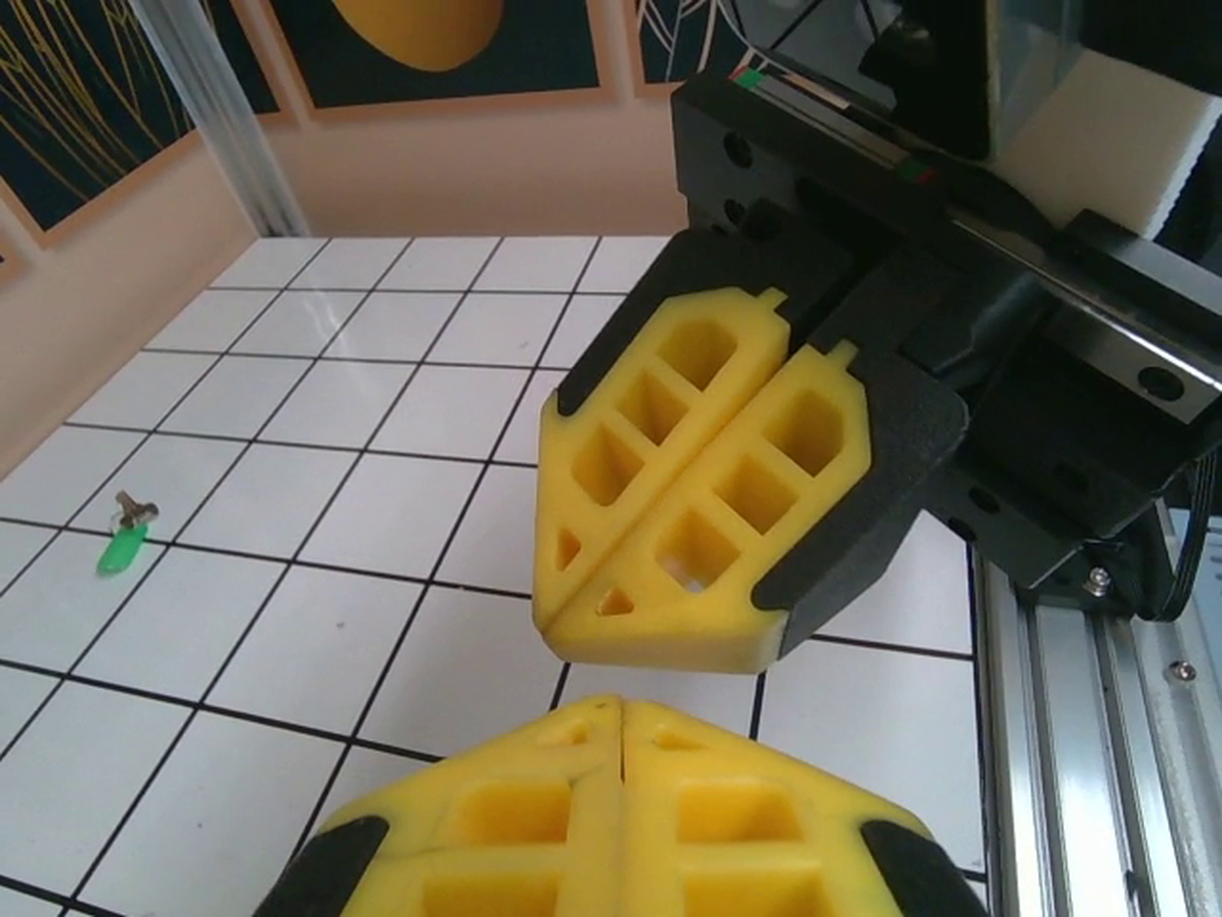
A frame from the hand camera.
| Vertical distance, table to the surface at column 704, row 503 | 10.5 inches |
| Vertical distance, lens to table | 13.9 inches |
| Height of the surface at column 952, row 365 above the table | 11.0 inches |
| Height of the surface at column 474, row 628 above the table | 0.0 inches |
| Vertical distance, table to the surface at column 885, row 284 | 11.3 inches |
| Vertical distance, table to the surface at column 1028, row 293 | 11.2 inches |
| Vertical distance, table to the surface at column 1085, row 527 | 9.4 inches |
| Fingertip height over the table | 10.3 inches |
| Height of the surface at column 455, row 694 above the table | 0.0 inches |
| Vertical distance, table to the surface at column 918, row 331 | 11.1 inches |
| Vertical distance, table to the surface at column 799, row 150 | 11.7 inches |
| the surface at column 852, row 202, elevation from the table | 11.5 inches |
